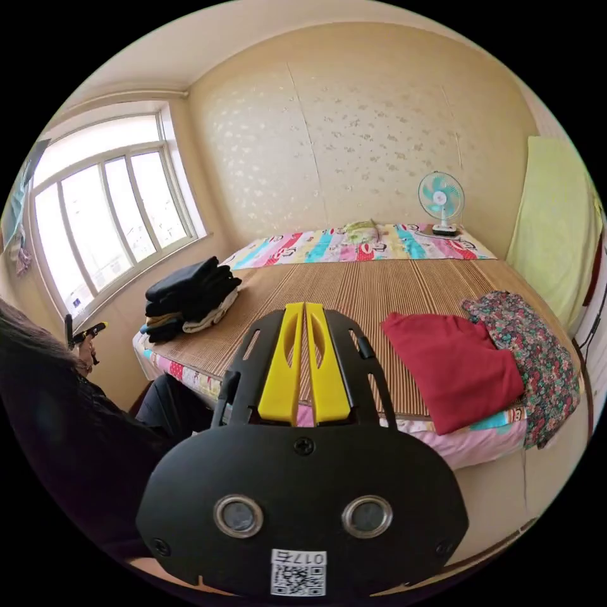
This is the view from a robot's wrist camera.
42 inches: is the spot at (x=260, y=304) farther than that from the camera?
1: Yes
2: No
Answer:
2
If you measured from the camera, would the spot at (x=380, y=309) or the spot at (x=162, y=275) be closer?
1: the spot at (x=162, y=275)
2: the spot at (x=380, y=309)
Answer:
2
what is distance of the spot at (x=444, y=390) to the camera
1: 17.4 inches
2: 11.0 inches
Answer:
2
